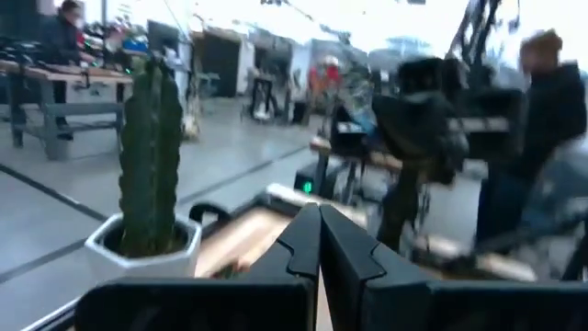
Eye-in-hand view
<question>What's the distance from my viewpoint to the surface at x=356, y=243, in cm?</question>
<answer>7.4 cm</answer>
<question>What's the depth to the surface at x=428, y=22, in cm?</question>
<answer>438.8 cm</answer>
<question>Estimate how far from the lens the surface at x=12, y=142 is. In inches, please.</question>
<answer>131.4 in</answer>
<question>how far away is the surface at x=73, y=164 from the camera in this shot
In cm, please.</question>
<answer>312.7 cm</answer>
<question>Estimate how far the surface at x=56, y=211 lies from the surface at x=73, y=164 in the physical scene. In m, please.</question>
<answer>1.092 m</answer>
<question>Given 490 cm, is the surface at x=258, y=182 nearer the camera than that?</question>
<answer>Yes</answer>
